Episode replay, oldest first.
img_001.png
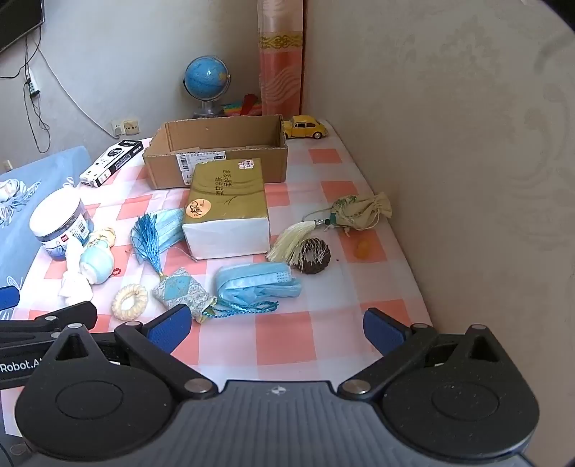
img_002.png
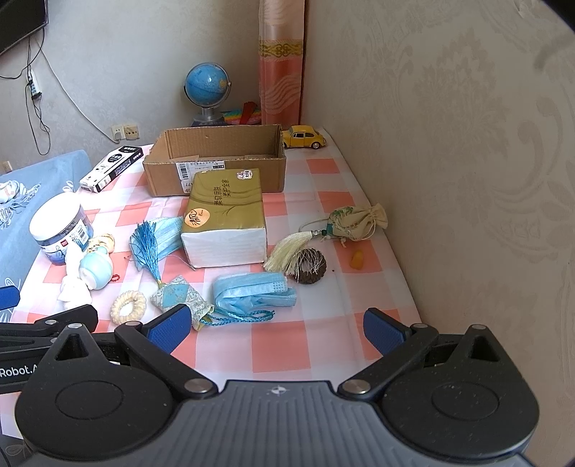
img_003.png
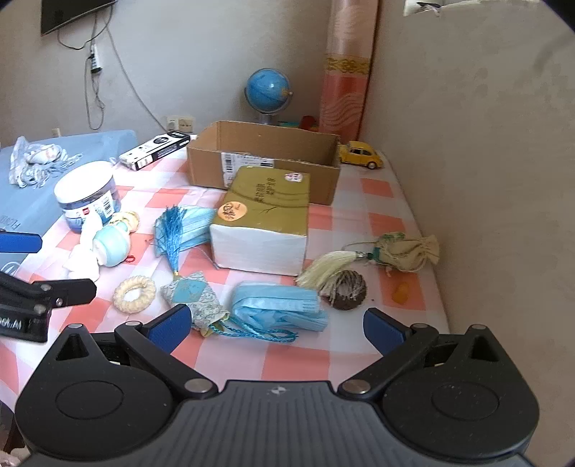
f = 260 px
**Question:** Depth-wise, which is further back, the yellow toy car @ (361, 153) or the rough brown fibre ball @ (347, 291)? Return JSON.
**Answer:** {"result": "yellow toy car"}

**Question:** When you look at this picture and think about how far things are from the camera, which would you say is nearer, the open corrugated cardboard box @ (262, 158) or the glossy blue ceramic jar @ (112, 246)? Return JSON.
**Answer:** {"result": "glossy blue ceramic jar"}

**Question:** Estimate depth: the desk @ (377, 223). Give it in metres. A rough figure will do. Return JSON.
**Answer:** {"result_m": 0.37}

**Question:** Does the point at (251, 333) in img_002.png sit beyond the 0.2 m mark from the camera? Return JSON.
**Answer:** {"result": true}

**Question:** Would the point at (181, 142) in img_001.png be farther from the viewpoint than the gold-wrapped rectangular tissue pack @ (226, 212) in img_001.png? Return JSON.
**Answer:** {"result": true}

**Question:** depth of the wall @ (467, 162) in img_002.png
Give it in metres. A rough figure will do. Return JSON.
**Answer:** {"result_m": 0.19}

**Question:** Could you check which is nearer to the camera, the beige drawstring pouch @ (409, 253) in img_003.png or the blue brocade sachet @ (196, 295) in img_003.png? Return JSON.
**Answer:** {"result": "blue brocade sachet"}

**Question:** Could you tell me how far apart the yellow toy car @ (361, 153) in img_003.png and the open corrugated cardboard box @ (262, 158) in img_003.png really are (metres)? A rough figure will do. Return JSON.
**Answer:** {"result_m": 0.24}

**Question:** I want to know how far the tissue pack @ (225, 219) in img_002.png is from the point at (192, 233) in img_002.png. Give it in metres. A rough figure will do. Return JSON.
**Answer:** {"result_m": 0.04}

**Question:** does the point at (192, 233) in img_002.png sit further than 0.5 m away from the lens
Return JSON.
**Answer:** {"result": false}

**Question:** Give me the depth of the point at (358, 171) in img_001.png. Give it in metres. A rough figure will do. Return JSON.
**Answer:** {"result_m": 0.45}

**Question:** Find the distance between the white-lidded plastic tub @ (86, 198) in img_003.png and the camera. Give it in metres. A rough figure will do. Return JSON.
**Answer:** {"result_m": 0.29}

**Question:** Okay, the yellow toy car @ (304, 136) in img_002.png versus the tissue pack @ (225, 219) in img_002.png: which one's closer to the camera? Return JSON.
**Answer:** {"result": "tissue pack"}

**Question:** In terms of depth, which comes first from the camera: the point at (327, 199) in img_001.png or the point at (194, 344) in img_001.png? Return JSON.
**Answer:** {"result": "point at (194, 344) in img_001.png"}

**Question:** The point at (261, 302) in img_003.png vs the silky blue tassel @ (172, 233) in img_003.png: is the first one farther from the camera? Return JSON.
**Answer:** {"result": false}

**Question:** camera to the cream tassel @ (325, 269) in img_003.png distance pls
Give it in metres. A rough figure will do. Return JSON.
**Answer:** {"result_m": 0.29}

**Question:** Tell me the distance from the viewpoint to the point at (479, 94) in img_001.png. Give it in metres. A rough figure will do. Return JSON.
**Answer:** {"result_m": 0.16}

